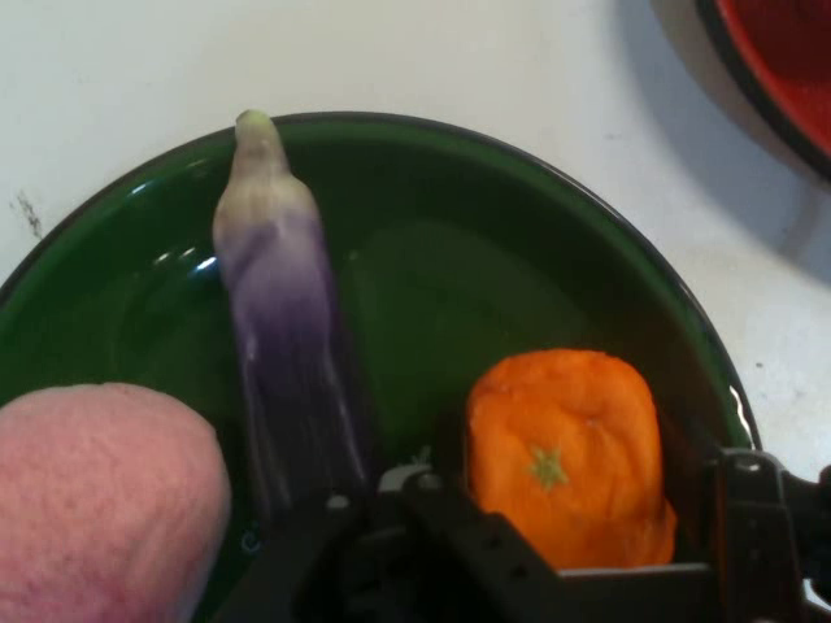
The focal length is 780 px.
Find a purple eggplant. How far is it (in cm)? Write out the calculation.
Pixel: (287, 326)
Endpoints: (232, 320), (333, 303)
Size in the image = √((333 - 232)² + (320 - 303)²) = 102 px
Real size ≈ 2.8 cm
Distance = focal length · real size / size in the image = 780 · 2.8 / 102 = 21.4 cm
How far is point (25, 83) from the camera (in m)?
0.260
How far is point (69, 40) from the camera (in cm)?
26.3
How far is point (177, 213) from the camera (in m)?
0.228
